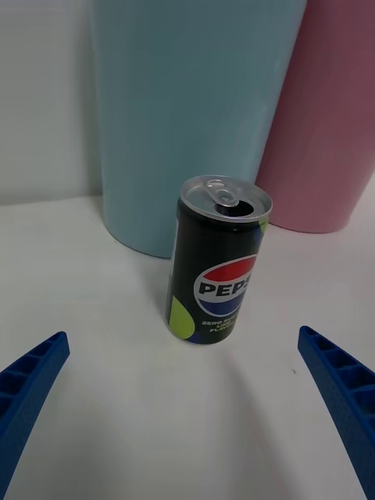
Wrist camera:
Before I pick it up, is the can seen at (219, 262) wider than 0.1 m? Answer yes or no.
No

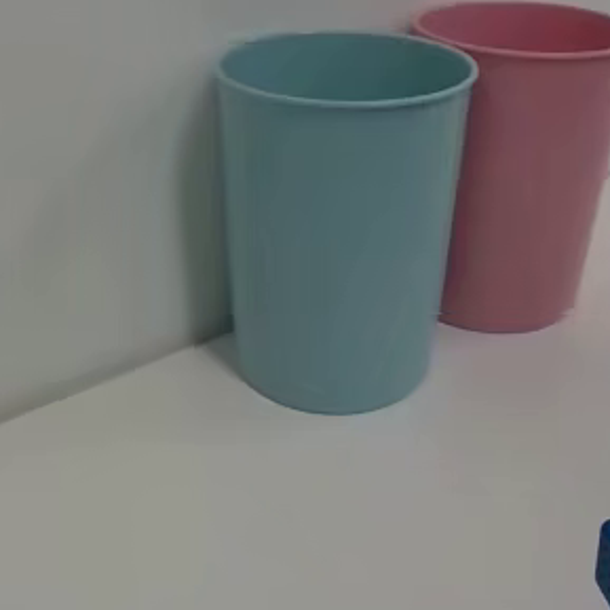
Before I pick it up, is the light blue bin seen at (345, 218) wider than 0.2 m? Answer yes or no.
No

